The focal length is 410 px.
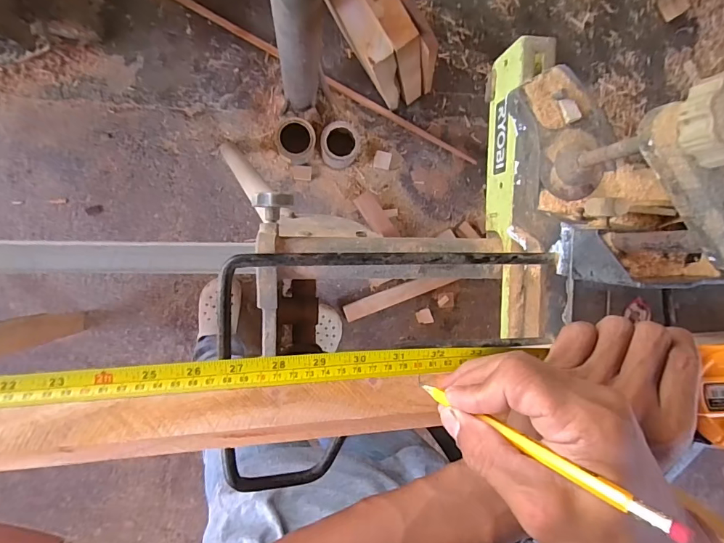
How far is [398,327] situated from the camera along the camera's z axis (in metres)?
1.250

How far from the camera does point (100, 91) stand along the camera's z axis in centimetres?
104.3

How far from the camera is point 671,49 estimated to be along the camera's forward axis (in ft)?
4.162

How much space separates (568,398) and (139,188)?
1.177m

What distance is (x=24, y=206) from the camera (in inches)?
41.52

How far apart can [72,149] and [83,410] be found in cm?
107.8

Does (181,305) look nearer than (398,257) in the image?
No

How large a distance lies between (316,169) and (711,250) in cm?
103.2

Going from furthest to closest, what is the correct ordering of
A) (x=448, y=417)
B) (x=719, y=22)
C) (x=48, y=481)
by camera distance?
1. (x=719, y=22)
2. (x=48, y=481)
3. (x=448, y=417)

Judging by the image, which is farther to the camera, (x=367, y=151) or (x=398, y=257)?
(x=367, y=151)

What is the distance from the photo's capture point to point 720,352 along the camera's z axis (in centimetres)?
25.9

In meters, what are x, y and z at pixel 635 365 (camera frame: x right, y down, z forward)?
(0.159, 0.055, 0.238)

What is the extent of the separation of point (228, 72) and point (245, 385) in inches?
42.64

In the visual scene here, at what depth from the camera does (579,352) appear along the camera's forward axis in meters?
0.249

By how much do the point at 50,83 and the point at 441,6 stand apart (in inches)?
41.21

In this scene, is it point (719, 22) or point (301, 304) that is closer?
point (301, 304)

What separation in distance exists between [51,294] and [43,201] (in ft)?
0.800

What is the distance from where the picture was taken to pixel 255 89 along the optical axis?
1.115 metres

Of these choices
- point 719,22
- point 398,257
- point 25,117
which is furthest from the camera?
point 719,22

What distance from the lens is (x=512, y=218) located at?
408 millimetres

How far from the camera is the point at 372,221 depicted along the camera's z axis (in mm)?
1190

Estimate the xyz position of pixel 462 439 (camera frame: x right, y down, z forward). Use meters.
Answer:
(0.053, 0.088, 0.215)

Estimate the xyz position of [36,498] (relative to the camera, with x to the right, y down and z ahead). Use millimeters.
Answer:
(-896, 625, 1125)
